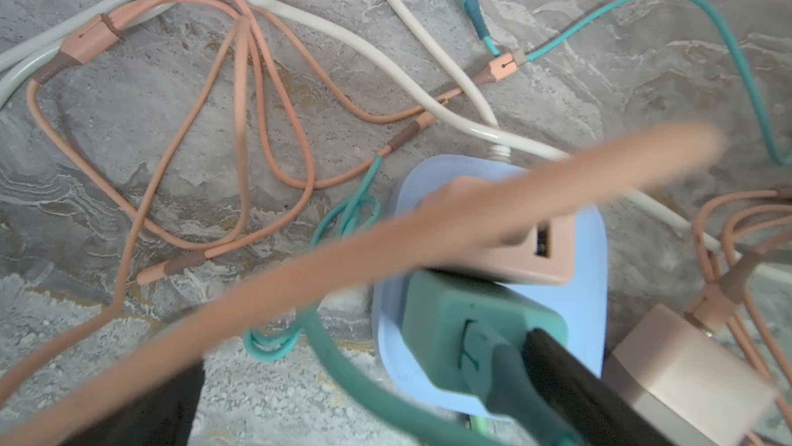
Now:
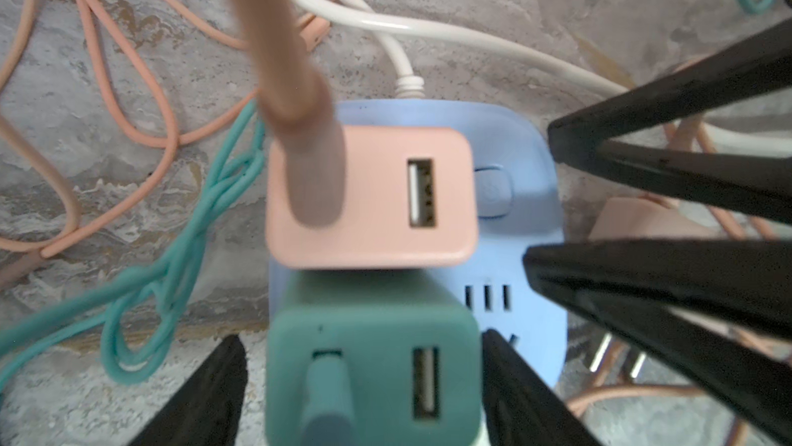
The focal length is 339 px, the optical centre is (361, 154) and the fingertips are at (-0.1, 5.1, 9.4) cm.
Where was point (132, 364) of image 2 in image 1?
[267, 346]
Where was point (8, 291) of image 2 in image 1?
[167, 277]
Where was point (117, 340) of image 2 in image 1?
[253, 330]
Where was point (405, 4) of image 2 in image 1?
[497, 108]
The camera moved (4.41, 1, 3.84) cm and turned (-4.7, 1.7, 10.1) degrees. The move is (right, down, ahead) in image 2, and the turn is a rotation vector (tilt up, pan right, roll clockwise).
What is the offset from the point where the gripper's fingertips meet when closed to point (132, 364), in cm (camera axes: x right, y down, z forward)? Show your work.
Same point in image 1: (267, 346)
Lens distortion: small
Without the rotation = (267, 346) rotated by (4.7, -1.7, -10.1) degrees = (292, 326)
Disparity in x = 292 - 132 = 160 px
Pixels from centre = 292 - 361 = -69 px
Depth = (focal length × move right - pixels from centre × move ahead) / disparity = (339 × 4.41 - (-69) × 3.84) / 160 = (1494.99 - (-264.96)) / 160 = 1759.95 / 160 = 11.0 cm
Right of the camera ≈ -7.5 cm
Down from the camera ≈ 6.4 cm
Offset = (right, down, depth) - fingertips = (-7.5, 6.4, 11.0) - (-0.1, 5.1, 9.4) = (-7.4, 1.3, 1.6) cm
Between the fingers? no
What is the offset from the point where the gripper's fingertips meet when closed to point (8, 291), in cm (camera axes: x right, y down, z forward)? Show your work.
Same point in image 1: (167, 277)
Lens distortion: small
Without the rotation = (167, 277) rotated by (4.7, -1.7, -10.1) degrees = (182, 280)
Disparity in x = 182 - 8 = 174 px
Pixels from centre = 182 - 361 = -179 px
Depth = (focal length × move right - pixels from centre × move ahead) / disparity = (339 × 4.41 - (-179) × 3.84) / 174 = (1494.99 - (-687.36)) / 174 = 2182.35 / 174 = 12.5 cm
Right of the camera ≈ -13.1 cm
Down from the camera ≈ 4.7 cm
Offset = (right, down, depth) - fingertips = (-13.1, 4.7, 12.5) - (-0.1, 5.1, 9.4) = (-13.0, -0.4, 3.1) cm
Between the fingers? no
